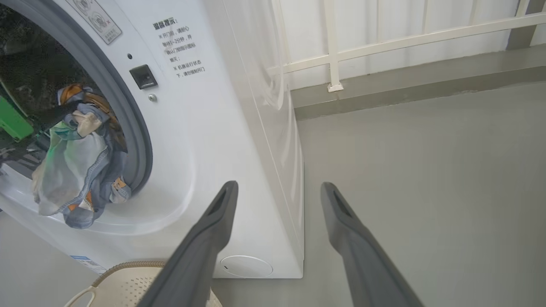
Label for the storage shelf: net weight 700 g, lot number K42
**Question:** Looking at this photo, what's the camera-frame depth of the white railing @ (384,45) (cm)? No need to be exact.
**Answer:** 85

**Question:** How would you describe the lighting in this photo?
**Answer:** Soft, even and slightly hazy

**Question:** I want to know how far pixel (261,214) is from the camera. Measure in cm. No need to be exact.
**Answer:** 30

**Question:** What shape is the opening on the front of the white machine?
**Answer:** The opening is round.

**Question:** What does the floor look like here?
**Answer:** Plain, smooth grey floor

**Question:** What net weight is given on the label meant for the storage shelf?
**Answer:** The label gives a net weight of 700 g.

